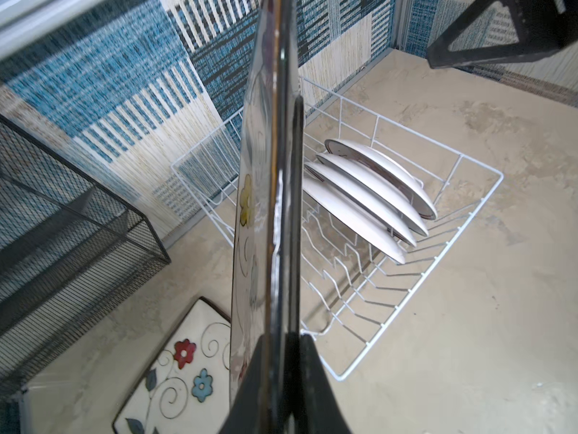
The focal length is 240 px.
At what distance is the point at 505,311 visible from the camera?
0.35 meters

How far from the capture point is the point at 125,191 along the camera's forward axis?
1.485ft

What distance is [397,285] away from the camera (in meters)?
0.40

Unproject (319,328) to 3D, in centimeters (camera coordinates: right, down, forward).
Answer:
(4.9, 16.9, 39.5)

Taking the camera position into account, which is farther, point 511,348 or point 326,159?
point 511,348

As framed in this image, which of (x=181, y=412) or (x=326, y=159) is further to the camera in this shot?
(x=181, y=412)

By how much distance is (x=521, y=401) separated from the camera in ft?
1.01

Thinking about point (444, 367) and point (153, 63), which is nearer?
point (444, 367)

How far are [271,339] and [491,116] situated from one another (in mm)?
660

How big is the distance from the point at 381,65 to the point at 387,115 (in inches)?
7.53

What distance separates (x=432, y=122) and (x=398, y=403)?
1.662 feet

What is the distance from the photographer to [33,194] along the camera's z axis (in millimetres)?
351

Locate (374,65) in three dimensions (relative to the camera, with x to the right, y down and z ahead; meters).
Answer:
(0.240, -0.398, 0.668)

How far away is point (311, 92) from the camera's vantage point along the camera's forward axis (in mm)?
602

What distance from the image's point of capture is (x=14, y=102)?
30.0 cm

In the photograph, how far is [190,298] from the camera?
46.9 centimetres

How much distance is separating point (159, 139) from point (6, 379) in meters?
0.49
